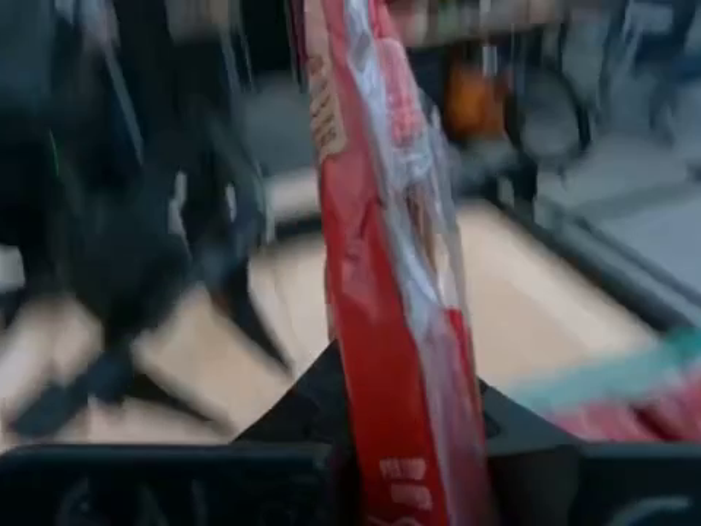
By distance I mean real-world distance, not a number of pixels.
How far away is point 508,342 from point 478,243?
0.165 metres

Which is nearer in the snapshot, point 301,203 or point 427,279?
point 427,279

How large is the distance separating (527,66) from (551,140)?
2.103 ft

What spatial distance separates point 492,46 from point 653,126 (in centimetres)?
110.2

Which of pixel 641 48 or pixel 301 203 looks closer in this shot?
pixel 301 203

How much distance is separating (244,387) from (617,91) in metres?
3.364

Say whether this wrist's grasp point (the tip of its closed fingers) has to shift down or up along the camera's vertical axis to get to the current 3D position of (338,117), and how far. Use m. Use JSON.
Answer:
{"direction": "up", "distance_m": 0.039}

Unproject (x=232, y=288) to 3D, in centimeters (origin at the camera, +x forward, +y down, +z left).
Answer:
(27.2, 1.5, 6.9)

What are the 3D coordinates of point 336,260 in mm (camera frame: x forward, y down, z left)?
(64, 0, 2)

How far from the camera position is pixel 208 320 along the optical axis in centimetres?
47.3

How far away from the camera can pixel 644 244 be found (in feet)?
6.483

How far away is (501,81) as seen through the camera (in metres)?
2.861

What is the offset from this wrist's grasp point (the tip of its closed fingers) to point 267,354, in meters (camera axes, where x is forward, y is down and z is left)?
(0.170, 0.036, 0.054)

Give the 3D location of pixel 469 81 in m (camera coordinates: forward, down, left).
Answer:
(2.801, -1.066, -0.692)

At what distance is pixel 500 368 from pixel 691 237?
2038 mm

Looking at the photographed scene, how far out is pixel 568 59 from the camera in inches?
132.30

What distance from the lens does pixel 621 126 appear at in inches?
119.44

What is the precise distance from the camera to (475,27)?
2846 millimetres

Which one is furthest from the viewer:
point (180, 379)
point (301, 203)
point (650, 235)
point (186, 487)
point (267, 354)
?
point (650, 235)

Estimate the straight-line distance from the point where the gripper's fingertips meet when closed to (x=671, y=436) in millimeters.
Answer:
257

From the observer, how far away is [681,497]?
0.037m

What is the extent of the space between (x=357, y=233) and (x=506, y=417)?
0.032 m

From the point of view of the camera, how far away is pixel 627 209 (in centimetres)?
221.6

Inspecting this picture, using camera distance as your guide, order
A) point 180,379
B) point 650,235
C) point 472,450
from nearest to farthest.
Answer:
point 472,450 < point 180,379 < point 650,235

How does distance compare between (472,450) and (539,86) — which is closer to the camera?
(472,450)

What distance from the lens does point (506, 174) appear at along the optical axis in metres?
0.638

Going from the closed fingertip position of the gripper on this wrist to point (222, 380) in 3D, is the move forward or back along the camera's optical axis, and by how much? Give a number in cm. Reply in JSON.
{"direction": "forward", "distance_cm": 29.8}
